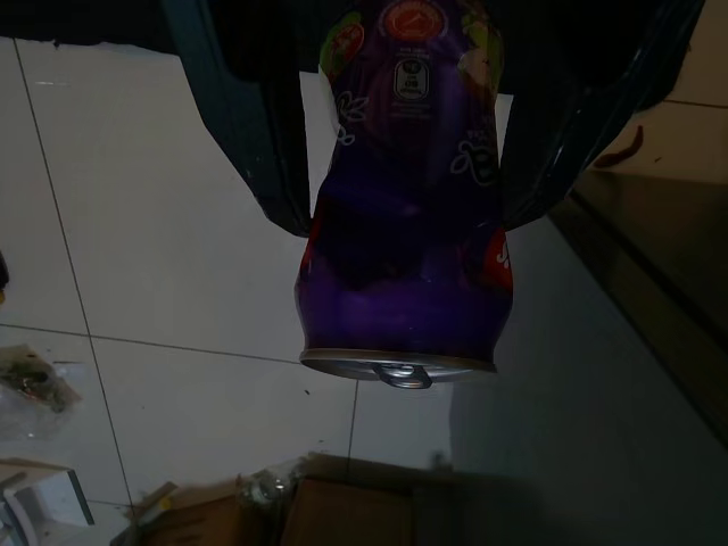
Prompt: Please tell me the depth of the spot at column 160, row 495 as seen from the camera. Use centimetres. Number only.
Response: 96.9

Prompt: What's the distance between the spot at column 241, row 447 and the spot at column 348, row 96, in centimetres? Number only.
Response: 91.3

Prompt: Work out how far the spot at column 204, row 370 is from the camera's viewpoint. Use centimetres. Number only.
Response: 82.3

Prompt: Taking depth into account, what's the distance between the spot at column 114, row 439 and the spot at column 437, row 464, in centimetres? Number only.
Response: 65.4

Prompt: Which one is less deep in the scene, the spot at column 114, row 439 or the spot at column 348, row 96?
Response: spot at column 348, row 96

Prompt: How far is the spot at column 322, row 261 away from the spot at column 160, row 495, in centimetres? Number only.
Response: 108.3

